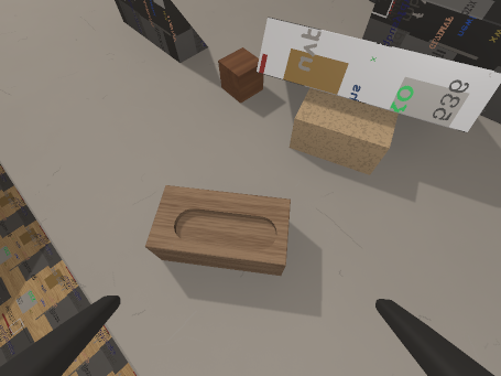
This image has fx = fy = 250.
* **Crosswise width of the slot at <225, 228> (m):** 0.021
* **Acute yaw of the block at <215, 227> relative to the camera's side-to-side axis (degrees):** 8
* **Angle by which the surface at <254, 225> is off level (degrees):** 1
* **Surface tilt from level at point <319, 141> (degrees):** 90
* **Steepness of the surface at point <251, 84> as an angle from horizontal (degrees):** 90
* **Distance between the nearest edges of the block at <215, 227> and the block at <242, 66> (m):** 0.116
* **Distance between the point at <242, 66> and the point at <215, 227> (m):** 0.154
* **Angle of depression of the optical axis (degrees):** 60
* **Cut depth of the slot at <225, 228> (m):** 0.005
